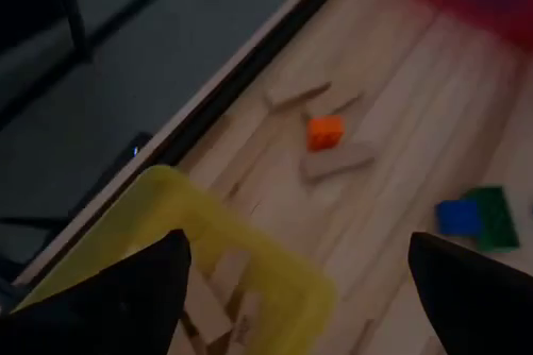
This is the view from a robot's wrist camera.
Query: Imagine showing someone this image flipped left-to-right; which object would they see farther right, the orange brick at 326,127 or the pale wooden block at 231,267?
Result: the pale wooden block
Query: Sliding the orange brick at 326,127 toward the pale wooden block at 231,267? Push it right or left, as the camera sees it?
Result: left
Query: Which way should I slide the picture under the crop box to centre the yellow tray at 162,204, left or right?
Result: right
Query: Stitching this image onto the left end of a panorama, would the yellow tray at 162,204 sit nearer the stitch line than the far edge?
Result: no
